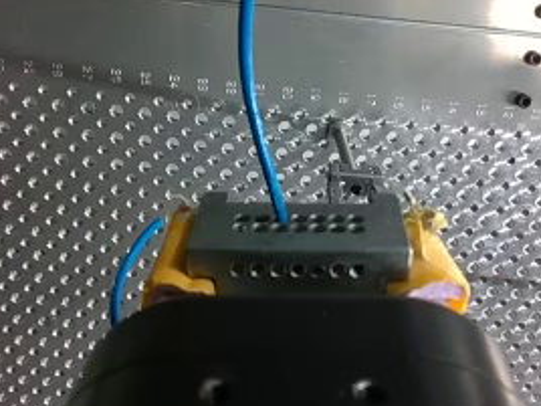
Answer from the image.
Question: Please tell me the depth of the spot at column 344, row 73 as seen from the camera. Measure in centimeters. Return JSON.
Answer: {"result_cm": 44.5}

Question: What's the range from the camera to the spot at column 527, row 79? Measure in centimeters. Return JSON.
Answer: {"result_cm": 43.9}

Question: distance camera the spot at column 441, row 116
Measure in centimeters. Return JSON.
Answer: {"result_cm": 45.2}

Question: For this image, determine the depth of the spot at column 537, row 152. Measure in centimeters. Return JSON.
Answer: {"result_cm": 45.8}

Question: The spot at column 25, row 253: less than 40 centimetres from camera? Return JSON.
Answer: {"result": false}

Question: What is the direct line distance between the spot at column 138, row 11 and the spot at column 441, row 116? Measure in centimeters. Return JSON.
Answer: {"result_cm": 23.3}

